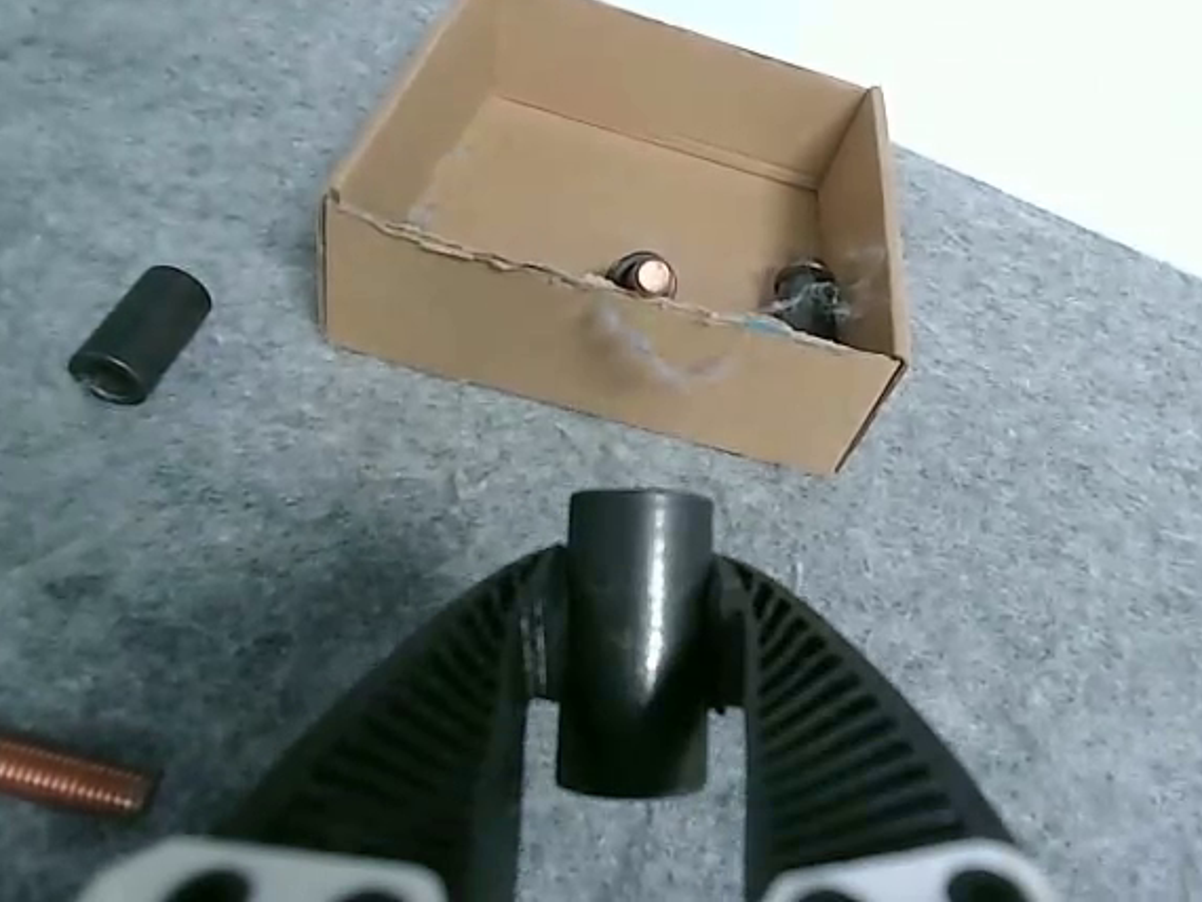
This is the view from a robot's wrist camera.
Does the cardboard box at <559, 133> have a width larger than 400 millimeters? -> nope
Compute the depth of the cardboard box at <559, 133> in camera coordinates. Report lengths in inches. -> approximately 14.2 inches
